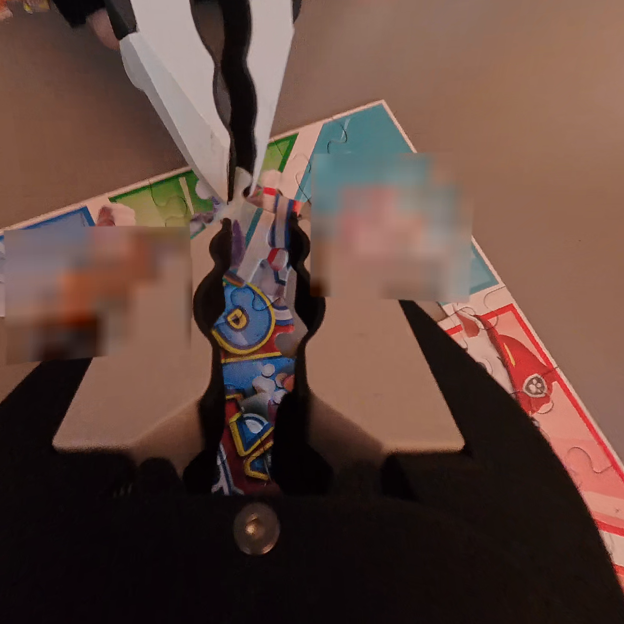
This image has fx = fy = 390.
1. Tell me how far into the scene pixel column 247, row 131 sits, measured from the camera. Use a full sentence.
The photo places pixel column 247, row 131 at a depth of 13.7 centimeters.
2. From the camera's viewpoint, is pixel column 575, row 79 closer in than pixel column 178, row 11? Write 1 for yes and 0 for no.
0
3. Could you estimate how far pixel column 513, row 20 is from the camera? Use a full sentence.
Measured from the camera, pixel column 513, row 20 is 23.7 centimeters away.
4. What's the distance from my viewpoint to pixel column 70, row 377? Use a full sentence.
The camera is separated from pixel column 70, row 377 by 7.1 centimeters.
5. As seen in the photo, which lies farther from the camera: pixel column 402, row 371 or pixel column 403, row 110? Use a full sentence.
Checking pixel column 402, row 371 against pixel column 403, row 110, the farther from the camera turns out to be pixel column 403, row 110.
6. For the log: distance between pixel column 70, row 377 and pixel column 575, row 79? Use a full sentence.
Going straight from pixel column 70, row 377 to pixel column 575, row 79 covers 29.9 centimeters.
